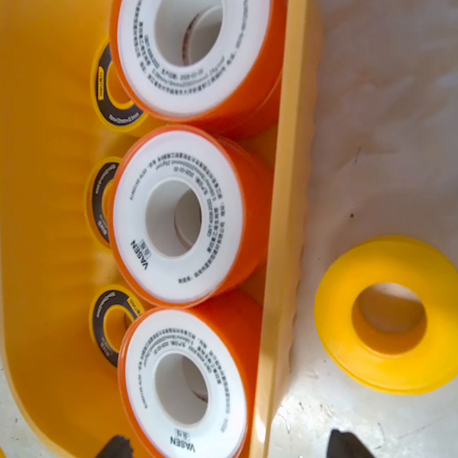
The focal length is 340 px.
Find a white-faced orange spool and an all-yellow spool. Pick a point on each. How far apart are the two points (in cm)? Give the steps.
White-faced orange spool: pixel (172, 170), depth ≈ 14.7 cm
All-yellow spool: pixel (401, 363), depth ≈ 13.6 cm
Offset across the image ≈ 11.8 cm
Depth offset = 14.7 - 13.6 = 1.1 cm
Distance = √(offset across the image² + depth offset²) = √(11.8² + 1.1²) = 11.9 cm
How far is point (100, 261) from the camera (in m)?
0.232
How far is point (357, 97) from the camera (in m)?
0.156
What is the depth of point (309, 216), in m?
0.172
